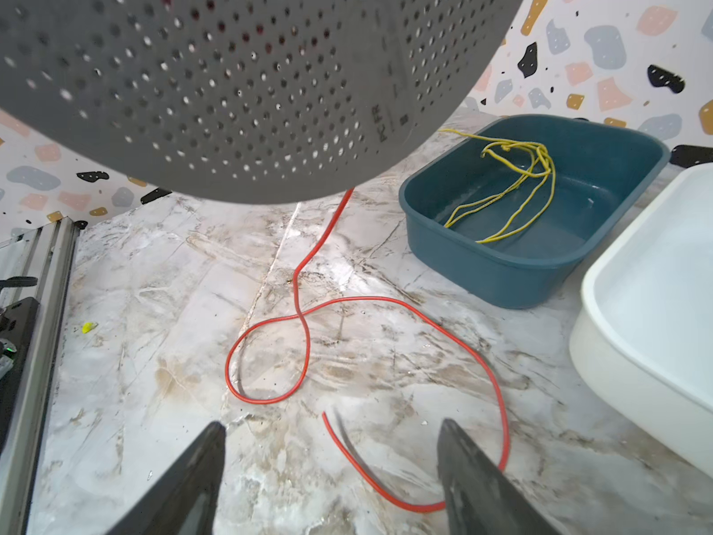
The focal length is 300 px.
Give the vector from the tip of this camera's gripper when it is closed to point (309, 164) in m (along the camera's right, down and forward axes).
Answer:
(-0.008, -0.084, 0.010)

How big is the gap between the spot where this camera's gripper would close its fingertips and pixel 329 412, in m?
0.145

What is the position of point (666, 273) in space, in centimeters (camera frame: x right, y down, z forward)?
(26.5, 0.5, 28.5)

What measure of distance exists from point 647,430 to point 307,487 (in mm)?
212

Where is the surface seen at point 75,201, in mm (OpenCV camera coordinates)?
(-496, -109, 488)

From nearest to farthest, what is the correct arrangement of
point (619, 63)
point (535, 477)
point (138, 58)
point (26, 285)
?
point (138, 58) → point (535, 477) → point (26, 285) → point (619, 63)

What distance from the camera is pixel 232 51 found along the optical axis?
0.258 ft

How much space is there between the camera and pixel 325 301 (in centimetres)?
30.3

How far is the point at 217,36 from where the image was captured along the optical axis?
0.245ft

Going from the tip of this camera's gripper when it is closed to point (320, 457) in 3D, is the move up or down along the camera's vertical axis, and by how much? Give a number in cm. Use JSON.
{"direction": "down", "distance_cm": 7.4}

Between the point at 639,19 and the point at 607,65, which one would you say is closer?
the point at 639,19

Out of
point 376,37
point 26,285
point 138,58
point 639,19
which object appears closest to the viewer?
point 138,58

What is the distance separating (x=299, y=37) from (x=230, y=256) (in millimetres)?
323

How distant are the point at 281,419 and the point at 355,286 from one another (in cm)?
13.7

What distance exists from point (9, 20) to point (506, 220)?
378 mm

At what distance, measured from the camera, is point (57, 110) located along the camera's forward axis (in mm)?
65

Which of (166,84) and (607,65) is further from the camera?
(607,65)

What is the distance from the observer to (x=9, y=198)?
1.434ft

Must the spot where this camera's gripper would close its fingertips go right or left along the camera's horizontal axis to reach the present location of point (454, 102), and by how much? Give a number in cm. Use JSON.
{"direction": "right", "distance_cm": 4.9}

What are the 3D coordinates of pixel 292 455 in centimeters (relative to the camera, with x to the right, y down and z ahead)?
(-4.6, 12.4, 21.1)

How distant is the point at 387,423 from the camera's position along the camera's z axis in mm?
221

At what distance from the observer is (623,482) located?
0.191 m

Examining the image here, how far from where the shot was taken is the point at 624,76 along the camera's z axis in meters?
0.416

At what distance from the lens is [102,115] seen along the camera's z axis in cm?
6.9

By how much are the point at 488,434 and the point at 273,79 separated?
0.755 ft

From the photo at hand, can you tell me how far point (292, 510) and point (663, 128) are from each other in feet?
1.857

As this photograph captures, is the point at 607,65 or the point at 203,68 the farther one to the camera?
the point at 607,65
